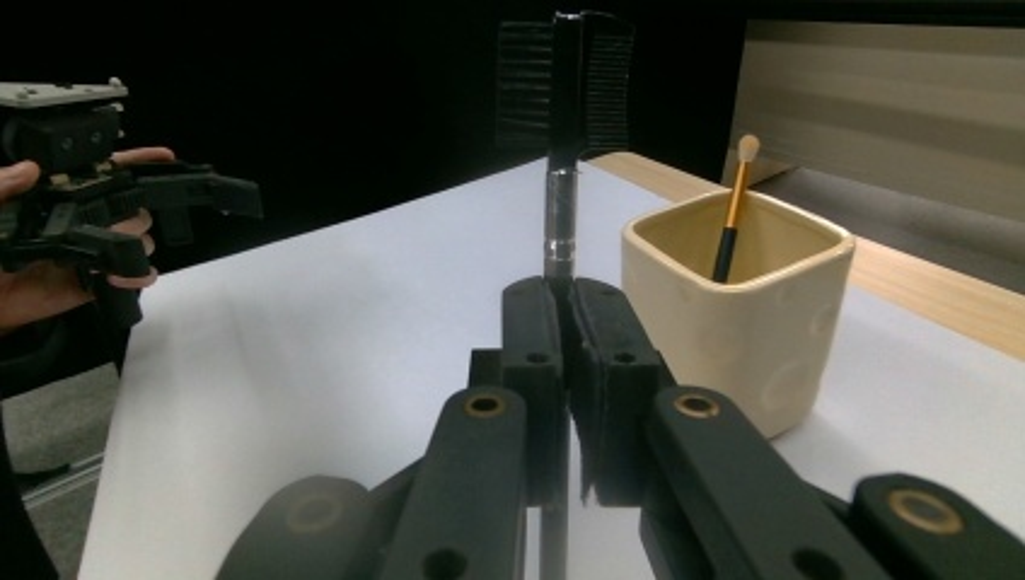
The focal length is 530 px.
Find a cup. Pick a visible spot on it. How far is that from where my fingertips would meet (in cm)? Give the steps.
Where the fingertips would meet: at (553, 318), depth ~ 11.2 cm
Cup: at (740, 332), depth ~ 21.9 cm
Ahead = object depth - fingertip depth = 21.9 - 11.2 = 10.7 cm
Right of the fingertips ~ 8.7 cm
Down from the fingertips ~ 1.2 cm
Distance = sqrt(ahead**2 + right**2 + down**2) = sqrt(10.7**2 + 8.7**2 + 1.2**2) = 13.8 cm
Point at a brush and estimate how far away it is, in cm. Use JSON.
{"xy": [748, 143], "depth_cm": 26.7}
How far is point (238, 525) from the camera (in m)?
0.277
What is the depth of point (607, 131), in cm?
8.9
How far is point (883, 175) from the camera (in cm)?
135.0
